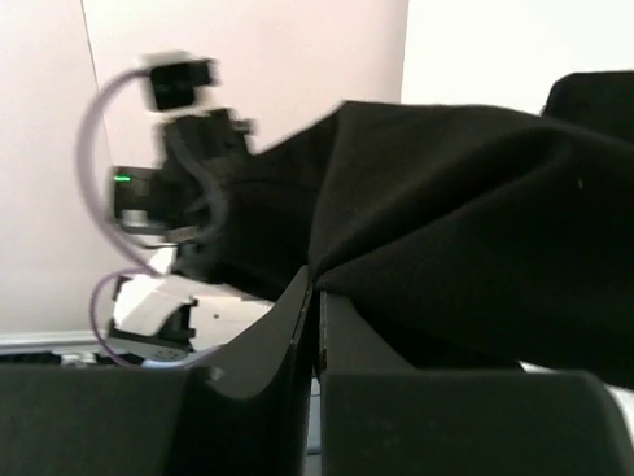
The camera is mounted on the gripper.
Along the viewing direction, how far away is the spot at (96, 147)?
Options: 221.7 centimetres | 145.9 centimetres | 63.2 centimetres | 96.1 centimetres
=> 96.1 centimetres
Say which is more distant from the camera: the spot at (335, 35) or the spot at (348, 344).
Options: the spot at (348, 344) | the spot at (335, 35)
=> the spot at (335, 35)
How far off is the spot at (171, 219) from whoever took this picture?
Options: 135.2 centimetres | 79.7 centimetres | 47.0 centimetres
=> 47.0 centimetres
what is distance of the spot at (151, 205) to the camera
Options: 27.5 centimetres | 46.8 centimetres
=> 46.8 centimetres
Checking: how far is the spot at (77, 405) from my camera right now?
Options: 7.0 centimetres | 3.3 centimetres
=> 3.3 centimetres
Estimate how far from the lens the spot at (108, 148) is.
Options: 59.0 centimetres | 36.1 centimetres | 96.3 centimetres
=> 96.3 centimetres
What is the true 3D distance from the spot at (108, 148) to the spot at (171, 219)?
Options: 57.7 centimetres | 142.0 centimetres | 90.6 centimetres
=> 57.7 centimetres
